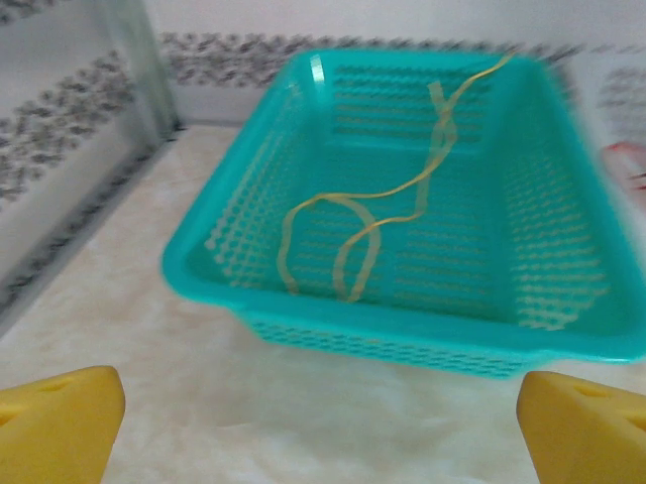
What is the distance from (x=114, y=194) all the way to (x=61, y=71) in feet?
0.509

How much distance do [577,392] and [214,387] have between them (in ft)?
0.818

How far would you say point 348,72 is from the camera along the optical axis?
441 mm

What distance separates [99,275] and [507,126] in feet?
1.411

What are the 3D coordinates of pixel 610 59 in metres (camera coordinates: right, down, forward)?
(0.289, -0.183, 0.387)

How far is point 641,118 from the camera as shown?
40.5 cm

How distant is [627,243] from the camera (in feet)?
0.711

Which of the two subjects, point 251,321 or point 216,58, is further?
point 216,58

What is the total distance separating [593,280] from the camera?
225mm

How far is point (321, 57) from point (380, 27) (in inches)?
3.20

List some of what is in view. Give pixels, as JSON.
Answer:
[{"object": "yellow cable", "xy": [353, 198]}]

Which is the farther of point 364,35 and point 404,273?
point 364,35

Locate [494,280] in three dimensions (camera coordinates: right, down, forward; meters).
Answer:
(0.146, 0.029, 0.325)

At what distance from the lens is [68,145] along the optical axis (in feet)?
1.478

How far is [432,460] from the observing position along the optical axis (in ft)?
0.793

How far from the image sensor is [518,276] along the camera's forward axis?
311mm

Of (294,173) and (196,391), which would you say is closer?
(196,391)

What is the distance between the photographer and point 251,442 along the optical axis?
255 millimetres
